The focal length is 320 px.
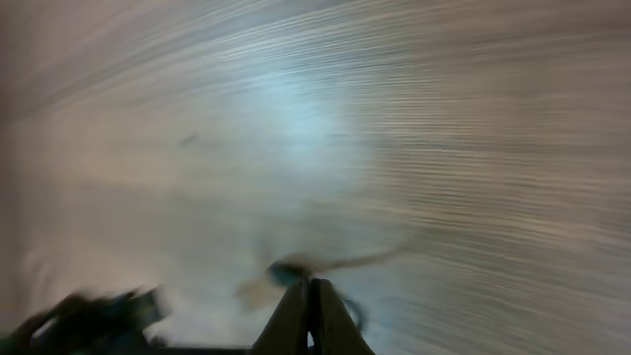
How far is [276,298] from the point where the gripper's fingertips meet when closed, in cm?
22.0

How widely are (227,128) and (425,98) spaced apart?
186 millimetres

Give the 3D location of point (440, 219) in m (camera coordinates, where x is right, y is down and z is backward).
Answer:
(0.083, 0.028, -0.207)

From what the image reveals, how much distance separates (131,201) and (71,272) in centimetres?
29.7

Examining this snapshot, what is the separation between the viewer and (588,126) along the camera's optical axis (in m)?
0.161

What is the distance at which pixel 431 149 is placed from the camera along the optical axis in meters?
0.205

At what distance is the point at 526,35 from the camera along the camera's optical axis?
6.70 inches

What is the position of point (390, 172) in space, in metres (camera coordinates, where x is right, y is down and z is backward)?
(0.055, -0.003, -0.222)

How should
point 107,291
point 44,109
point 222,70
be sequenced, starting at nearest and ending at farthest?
point 222,70 → point 107,291 → point 44,109

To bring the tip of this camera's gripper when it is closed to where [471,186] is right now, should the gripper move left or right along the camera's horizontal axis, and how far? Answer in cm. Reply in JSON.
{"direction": "right", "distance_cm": 9.7}

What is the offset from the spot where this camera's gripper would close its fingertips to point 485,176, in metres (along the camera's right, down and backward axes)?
(0.103, -0.035, -0.095)

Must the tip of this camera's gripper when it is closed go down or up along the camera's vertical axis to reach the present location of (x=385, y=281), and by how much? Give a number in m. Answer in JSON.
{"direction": "down", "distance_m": 0.042}

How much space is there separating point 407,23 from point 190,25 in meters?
0.224

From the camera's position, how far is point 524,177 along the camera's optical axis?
0.179 m

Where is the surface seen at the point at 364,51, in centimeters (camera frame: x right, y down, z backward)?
(3.6, -8.7, -22.2)

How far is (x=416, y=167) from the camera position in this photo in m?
0.212

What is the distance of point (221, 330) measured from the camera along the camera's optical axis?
0.351m

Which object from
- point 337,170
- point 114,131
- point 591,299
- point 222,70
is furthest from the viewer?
point 114,131

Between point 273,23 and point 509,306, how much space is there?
26.4cm

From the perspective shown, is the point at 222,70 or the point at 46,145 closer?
the point at 222,70

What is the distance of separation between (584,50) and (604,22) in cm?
1.4

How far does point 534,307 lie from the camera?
0.183 m

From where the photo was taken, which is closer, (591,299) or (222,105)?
(591,299)

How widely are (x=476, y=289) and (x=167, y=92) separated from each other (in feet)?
1.145

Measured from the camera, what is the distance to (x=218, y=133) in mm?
316

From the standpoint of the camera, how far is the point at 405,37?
205mm

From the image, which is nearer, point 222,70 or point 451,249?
point 451,249
